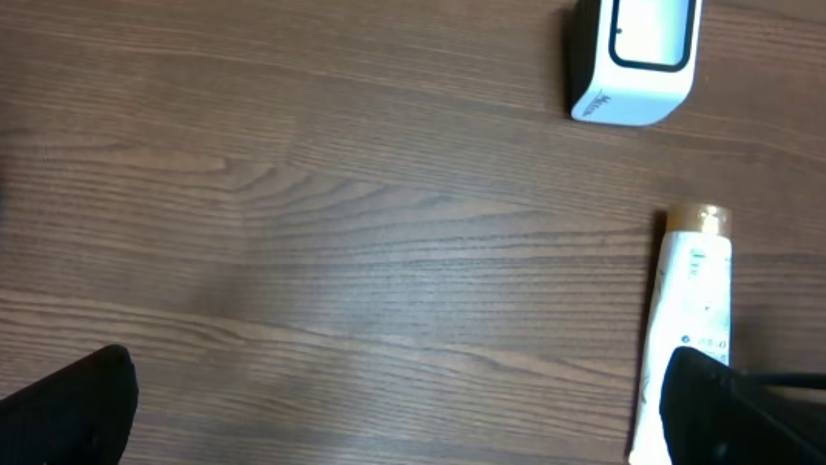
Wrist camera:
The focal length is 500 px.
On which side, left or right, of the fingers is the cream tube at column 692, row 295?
Right, I think.
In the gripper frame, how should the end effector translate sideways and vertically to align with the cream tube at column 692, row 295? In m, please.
You'd move 0.240m to the right and 0.173m down.
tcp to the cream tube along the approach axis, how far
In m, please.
0.253m.
